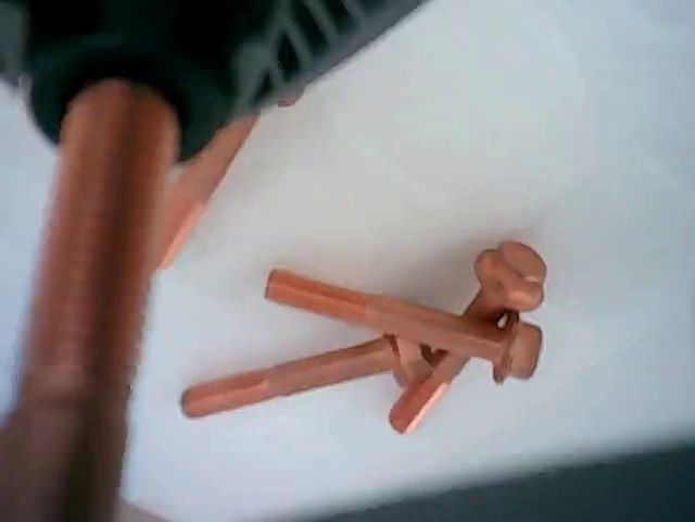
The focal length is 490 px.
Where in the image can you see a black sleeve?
(201, 109)

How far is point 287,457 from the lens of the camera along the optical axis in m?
0.202
